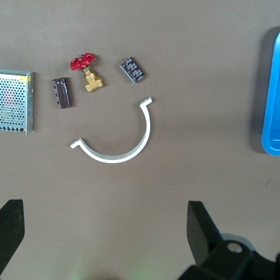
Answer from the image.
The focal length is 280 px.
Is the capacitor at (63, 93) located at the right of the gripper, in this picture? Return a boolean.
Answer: False
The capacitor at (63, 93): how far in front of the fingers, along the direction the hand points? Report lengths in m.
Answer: 0.416
